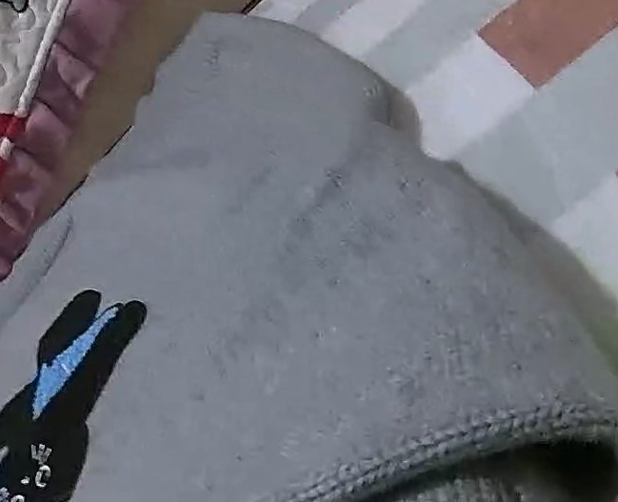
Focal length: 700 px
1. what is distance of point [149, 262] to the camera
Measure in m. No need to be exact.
0.40 m.
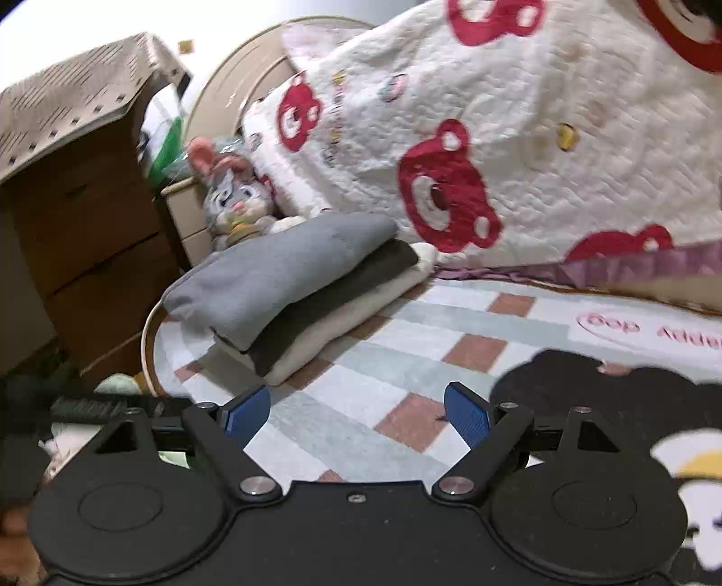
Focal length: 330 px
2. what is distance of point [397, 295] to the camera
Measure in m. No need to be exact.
0.59 m.
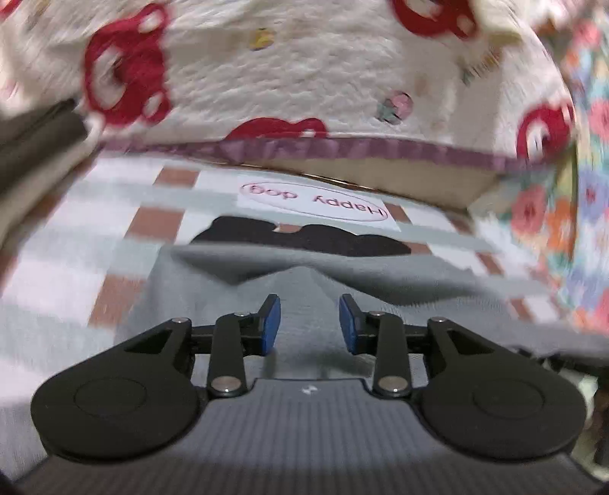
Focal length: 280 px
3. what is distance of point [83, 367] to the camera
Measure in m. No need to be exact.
0.05 m.
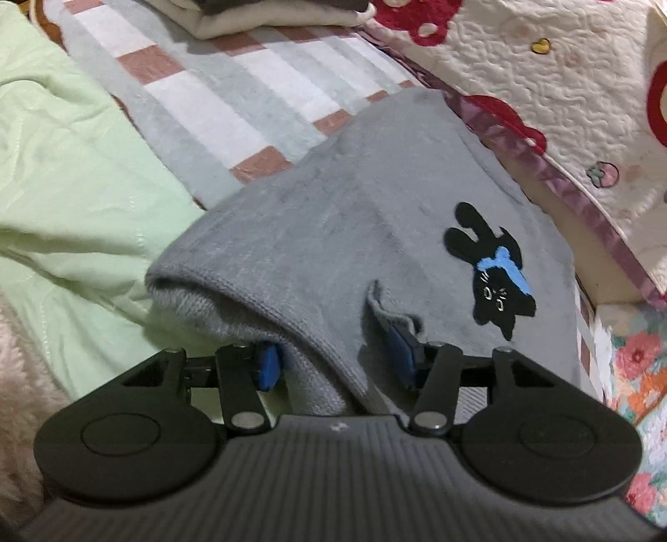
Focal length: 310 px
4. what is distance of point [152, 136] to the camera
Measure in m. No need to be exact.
0.21 m.
